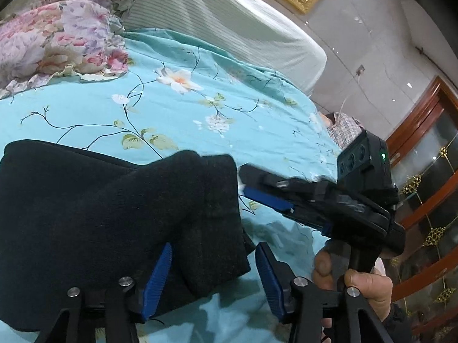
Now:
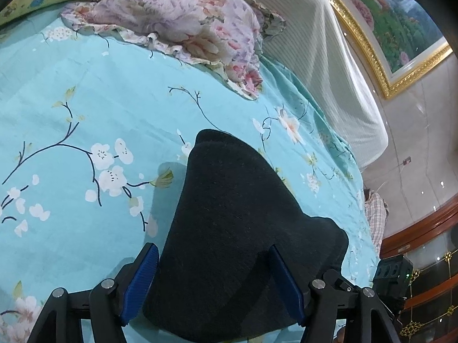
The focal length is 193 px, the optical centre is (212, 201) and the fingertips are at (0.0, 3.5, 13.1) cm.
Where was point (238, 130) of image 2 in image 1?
[91, 114]
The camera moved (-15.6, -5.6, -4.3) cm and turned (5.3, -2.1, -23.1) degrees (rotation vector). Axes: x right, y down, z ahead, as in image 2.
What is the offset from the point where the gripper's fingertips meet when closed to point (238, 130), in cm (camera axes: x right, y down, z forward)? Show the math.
In image 1: (91, 114)
Lens distortion: too large to triangulate
Depth ≈ 28.7 cm
Right of the camera ≈ 4.2 cm
Down from the camera ≈ -11.3 cm
Offset = (right, down, depth) − fingertips = (4.2, -11.3, 28.7) − (0.0, 3.5, 13.1) = (4.2, -14.8, 15.6) cm
Between the fingers? no
